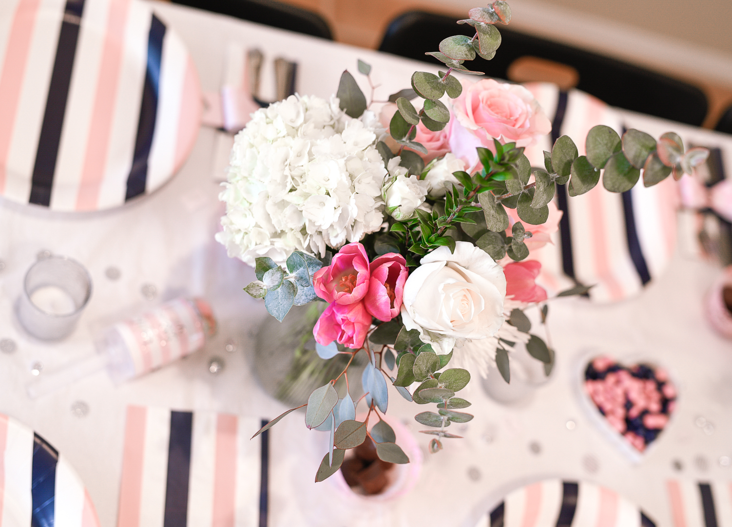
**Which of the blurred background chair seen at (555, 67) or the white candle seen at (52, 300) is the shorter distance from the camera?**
The white candle.

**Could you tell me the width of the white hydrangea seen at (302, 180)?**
13.4 centimetres.

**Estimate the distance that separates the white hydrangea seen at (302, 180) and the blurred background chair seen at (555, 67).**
71.7 centimetres.

